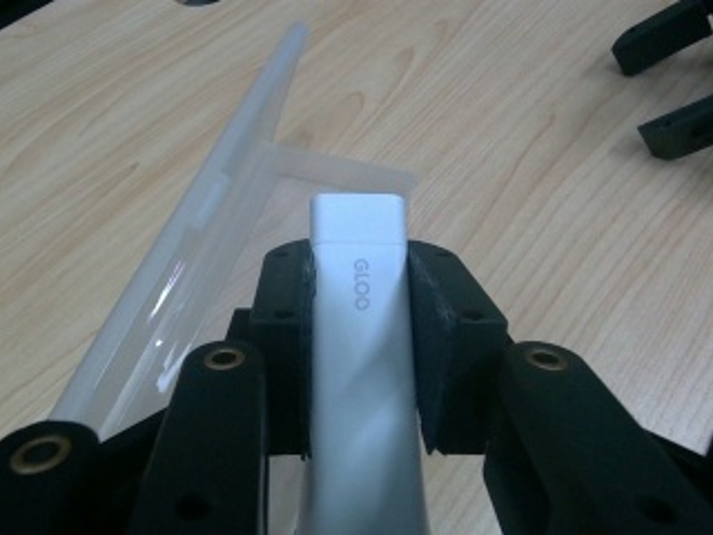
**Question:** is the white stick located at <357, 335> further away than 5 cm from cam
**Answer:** yes

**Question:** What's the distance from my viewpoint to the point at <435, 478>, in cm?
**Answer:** ~17.4 cm

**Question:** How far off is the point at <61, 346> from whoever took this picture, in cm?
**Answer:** ~20.0 cm

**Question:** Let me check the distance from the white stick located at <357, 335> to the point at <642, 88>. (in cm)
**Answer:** ~26.5 cm

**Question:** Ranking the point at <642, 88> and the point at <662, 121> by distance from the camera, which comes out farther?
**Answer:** the point at <642, 88>

